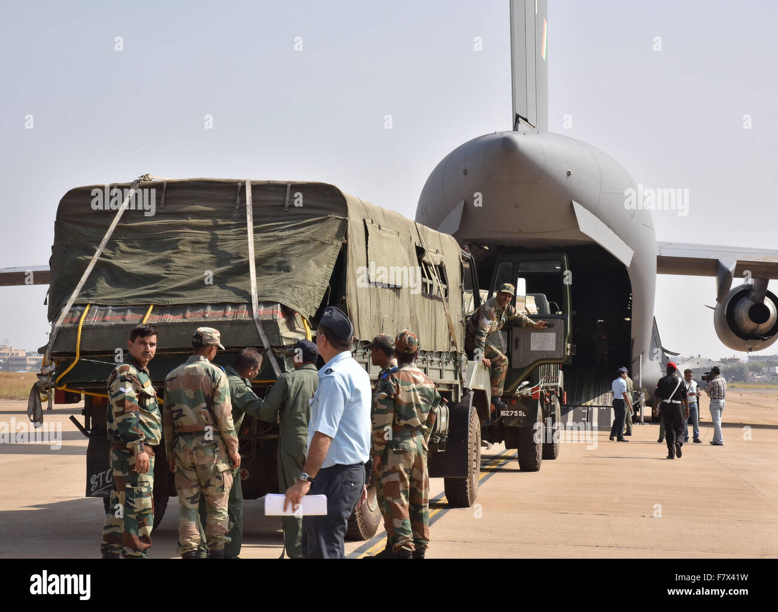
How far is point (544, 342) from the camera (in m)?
12.555
